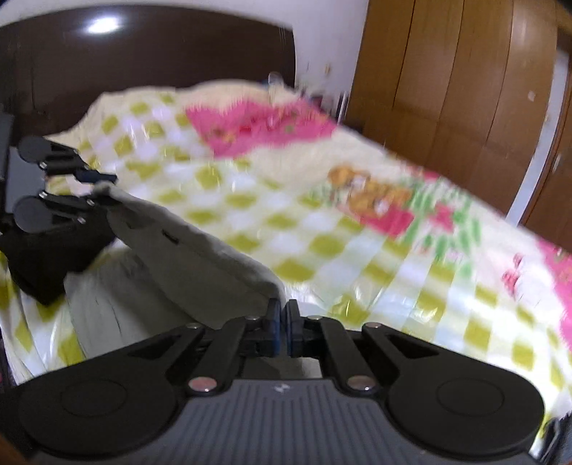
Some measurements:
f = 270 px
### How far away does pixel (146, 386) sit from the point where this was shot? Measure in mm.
49 millimeters.

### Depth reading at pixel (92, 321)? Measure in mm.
273 millimeters.

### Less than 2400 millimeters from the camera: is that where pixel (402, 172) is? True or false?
True.

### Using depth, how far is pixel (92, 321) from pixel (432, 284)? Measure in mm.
564 millimeters.

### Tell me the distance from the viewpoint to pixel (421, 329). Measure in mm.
368 millimeters.

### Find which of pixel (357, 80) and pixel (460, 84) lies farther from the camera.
Pixel (357, 80).

